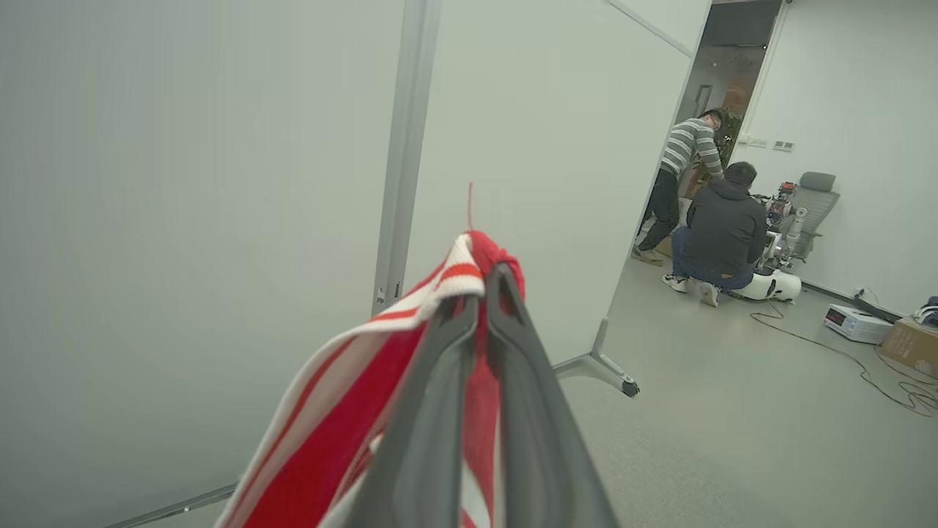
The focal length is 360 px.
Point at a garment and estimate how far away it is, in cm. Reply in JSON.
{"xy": [728, 224], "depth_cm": 238.3}
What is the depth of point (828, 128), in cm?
295.2
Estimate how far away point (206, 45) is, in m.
0.483
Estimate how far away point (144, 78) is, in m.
0.455
